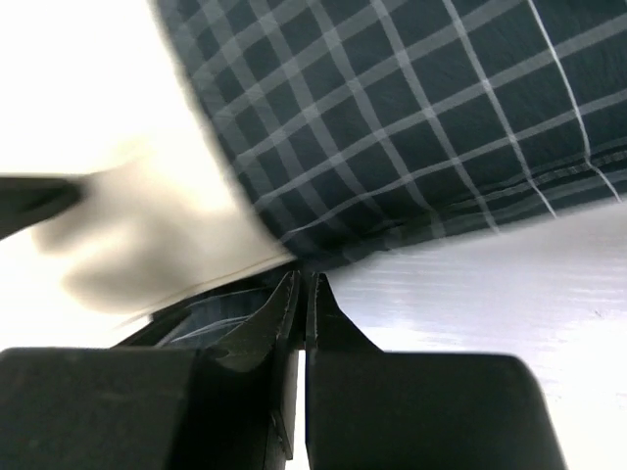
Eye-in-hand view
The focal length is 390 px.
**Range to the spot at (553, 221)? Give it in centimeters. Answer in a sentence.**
The spot at (553, 221) has a depth from the camera of 17.7cm.

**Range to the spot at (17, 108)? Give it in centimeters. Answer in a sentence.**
The spot at (17, 108) has a depth from the camera of 20.6cm.

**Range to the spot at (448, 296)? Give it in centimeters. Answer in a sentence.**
The spot at (448, 296) has a depth from the camera of 20.1cm.

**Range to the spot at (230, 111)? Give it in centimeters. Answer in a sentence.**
The spot at (230, 111) has a depth from the camera of 14.3cm.

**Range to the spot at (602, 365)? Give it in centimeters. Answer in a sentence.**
The spot at (602, 365) has a depth from the camera of 17.5cm.

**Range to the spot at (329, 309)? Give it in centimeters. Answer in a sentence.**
The spot at (329, 309) has a depth from the camera of 10.4cm.

